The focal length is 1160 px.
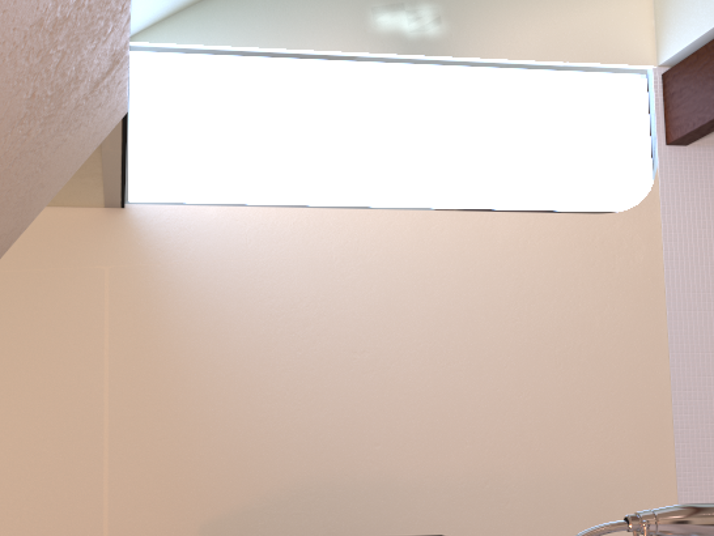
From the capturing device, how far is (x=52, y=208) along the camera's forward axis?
4.02m

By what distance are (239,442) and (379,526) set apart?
1.90 feet

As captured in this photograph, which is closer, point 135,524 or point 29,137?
point 29,137

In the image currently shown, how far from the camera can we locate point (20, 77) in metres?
1.09

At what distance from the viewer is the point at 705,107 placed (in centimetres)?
424

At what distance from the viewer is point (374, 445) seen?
410 cm

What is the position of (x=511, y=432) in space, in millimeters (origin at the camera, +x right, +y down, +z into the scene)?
(565, 599, 4209)

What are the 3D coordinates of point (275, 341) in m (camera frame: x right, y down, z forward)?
(-0.29, 0.26, 4.09)

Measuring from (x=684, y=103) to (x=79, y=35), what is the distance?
358cm

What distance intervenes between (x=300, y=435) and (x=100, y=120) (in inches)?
104

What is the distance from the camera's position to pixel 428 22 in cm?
445

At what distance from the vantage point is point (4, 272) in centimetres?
394

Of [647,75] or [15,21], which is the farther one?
[647,75]

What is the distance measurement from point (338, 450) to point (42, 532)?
41.0 inches

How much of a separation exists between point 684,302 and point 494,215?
808 millimetres

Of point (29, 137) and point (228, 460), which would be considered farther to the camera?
point (228, 460)

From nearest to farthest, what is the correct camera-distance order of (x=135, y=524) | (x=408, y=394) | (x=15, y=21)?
1. (x=15, y=21)
2. (x=135, y=524)
3. (x=408, y=394)

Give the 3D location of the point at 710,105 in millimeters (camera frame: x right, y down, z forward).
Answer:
(1270, -583, 4208)

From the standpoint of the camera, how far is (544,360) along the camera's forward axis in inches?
168

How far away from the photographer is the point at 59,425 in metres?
3.89

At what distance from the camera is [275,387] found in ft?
13.3

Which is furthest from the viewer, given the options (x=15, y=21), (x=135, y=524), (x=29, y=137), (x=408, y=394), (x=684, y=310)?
(x=684, y=310)

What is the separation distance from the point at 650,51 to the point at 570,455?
163 cm
